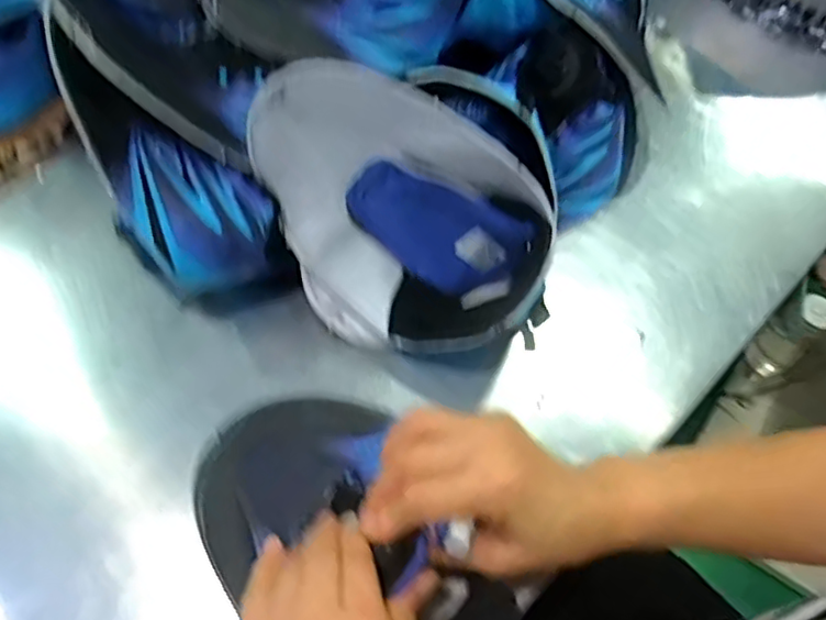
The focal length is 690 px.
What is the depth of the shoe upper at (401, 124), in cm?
44.3
